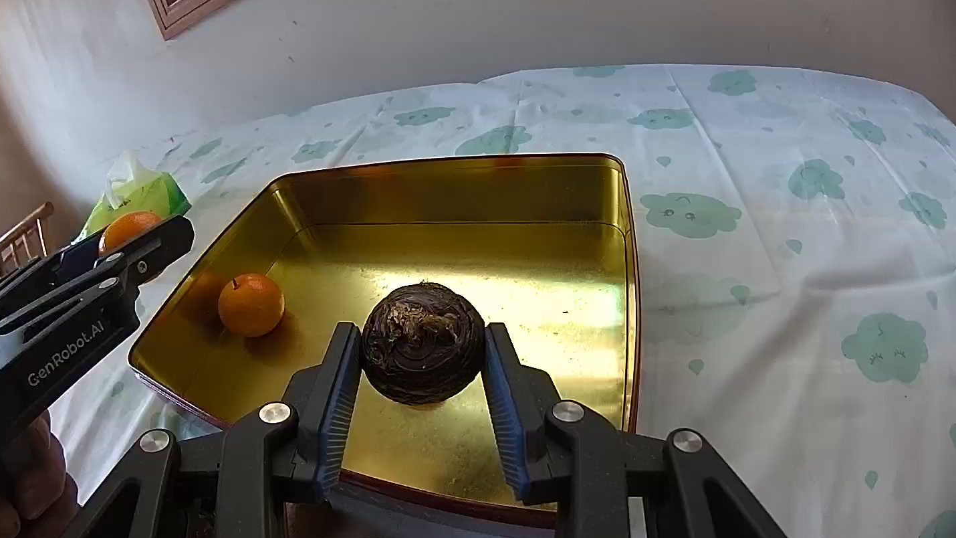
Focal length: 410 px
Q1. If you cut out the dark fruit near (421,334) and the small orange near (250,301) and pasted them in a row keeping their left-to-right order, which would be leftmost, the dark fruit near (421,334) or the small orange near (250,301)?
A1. the small orange

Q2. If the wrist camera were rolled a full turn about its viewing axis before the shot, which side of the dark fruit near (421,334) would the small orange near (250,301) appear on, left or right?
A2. left

